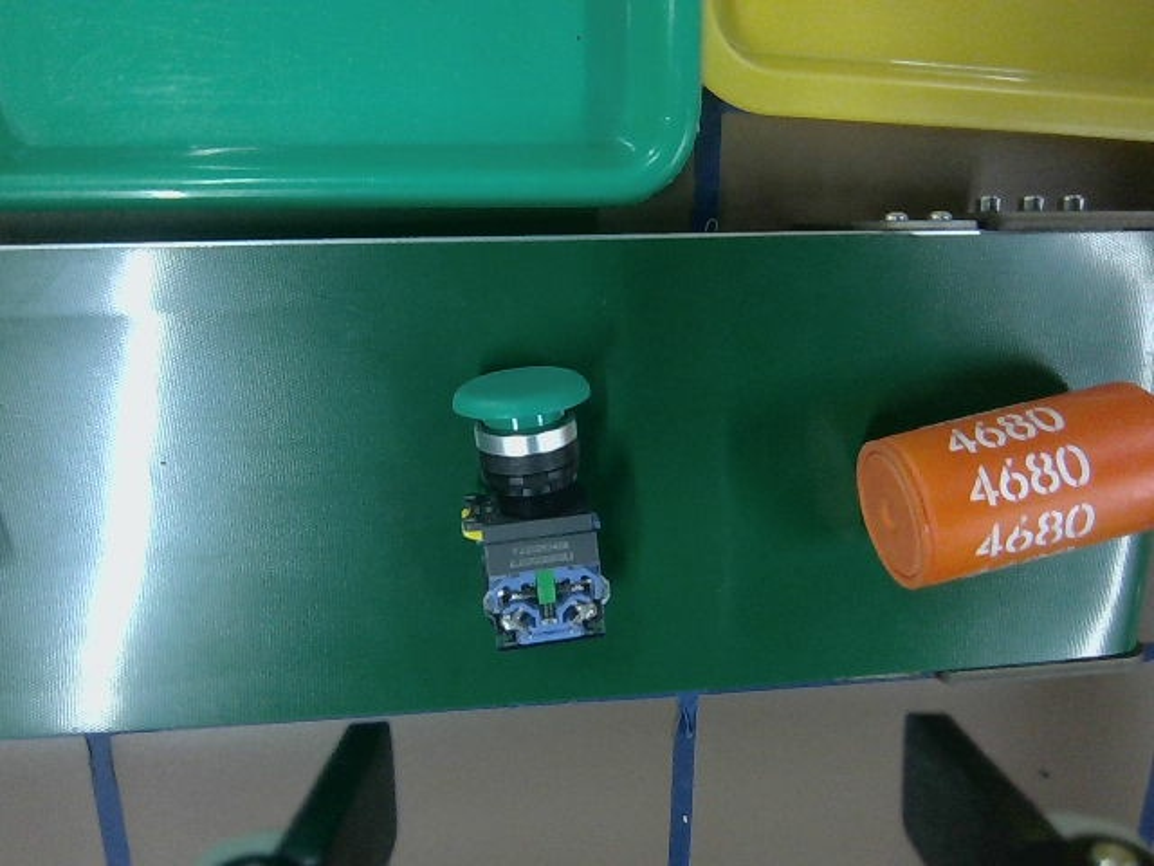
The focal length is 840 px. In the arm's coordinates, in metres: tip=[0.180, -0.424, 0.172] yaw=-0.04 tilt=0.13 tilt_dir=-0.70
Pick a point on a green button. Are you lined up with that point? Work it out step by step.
Green button: pixel (527, 397)
Spot straight below the gripper: (594, 588)
Gap right in the picture ≈ -0.016 m
Gap up in the picture ≈ 0.052 m
Picture right, in the arm's axes = (cos(yaw), sin(yaw)) = (cos(-0.04), sin(-0.04)) = (0.999, -0.040)
Picture up, in the arm's axes = (-sin(yaw), cos(yaw)) = (0.040, 0.999)
Move = gap right × picture right + gap up × picture up = -0.016 × (0.999, -0.040) + 0.052 × (0.040, 0.999) = (-0.014, 0.053) m
New position = tip + move = (0.180, -0.424) + (-0.014, 0.053) = (0.166, -0.371) m
Distance to move = √((-0.014)² + 0.053²) = 0.055 m
Lined up (within 0.02 m)? 0.055 ≥ 0.02, so no
